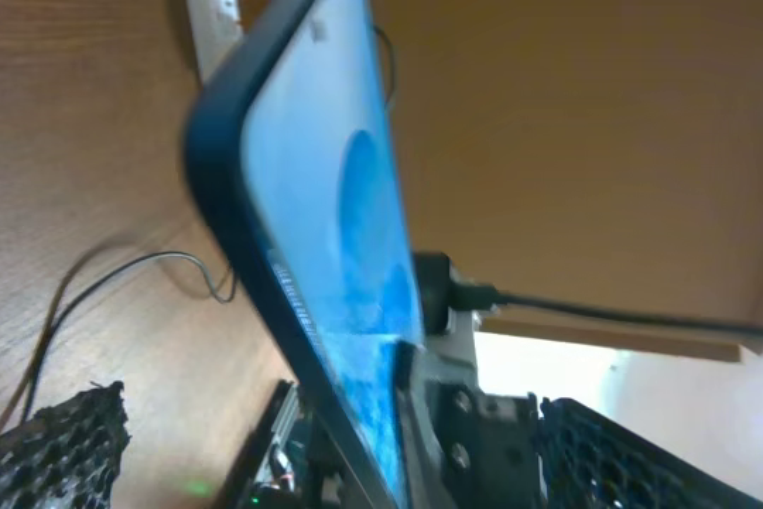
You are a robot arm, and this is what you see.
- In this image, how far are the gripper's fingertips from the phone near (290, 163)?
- 2.2 in
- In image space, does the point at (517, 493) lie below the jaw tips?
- yes
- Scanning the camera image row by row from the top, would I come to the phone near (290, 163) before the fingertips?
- yes
